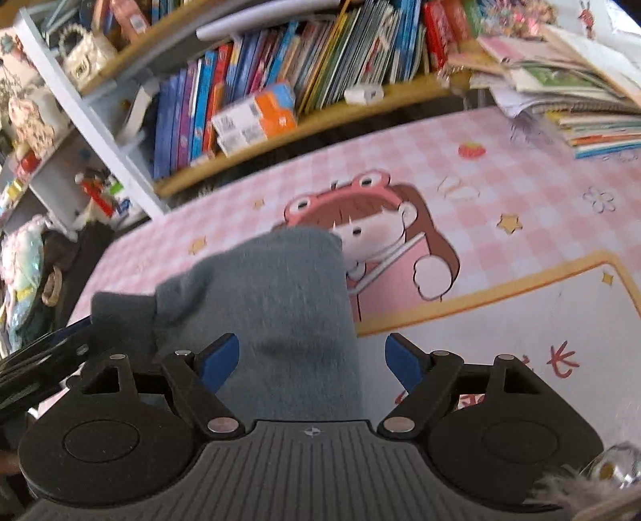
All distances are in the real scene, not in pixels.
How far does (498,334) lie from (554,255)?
0.307ft

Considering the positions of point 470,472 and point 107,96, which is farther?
point 107,96

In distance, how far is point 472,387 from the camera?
0.076 m

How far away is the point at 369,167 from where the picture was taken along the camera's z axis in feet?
1.224

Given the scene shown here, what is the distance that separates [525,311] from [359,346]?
0.132m

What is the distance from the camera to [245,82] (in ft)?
1.490

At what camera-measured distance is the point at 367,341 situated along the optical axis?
22.2 cm

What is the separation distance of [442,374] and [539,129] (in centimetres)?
41.6

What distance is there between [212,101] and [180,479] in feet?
1.904

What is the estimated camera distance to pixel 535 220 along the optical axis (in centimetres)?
21.9

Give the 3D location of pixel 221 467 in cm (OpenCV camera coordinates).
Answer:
(-1.6, 3.6, 4.3)

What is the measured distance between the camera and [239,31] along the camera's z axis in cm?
35.8

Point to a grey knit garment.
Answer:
(277, 289)

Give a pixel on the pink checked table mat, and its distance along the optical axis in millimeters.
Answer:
[501, 176], 269 millimeters

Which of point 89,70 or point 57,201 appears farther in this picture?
point 57,201

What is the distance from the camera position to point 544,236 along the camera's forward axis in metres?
0.205

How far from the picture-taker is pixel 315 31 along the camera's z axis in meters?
0.389

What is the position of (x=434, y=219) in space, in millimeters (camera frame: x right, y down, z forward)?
(122, -45, 272)

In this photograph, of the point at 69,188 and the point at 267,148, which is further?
the point at 69,188
